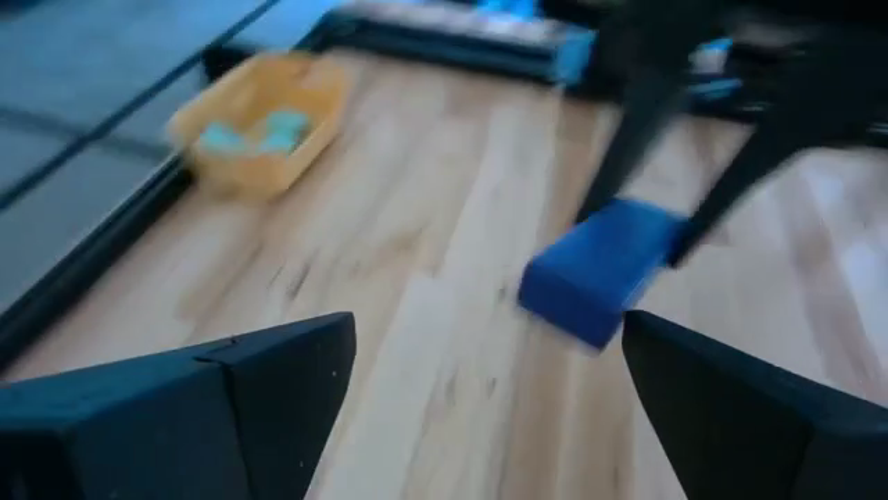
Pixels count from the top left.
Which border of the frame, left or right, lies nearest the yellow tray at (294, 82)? left
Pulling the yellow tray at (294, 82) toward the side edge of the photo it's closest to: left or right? left
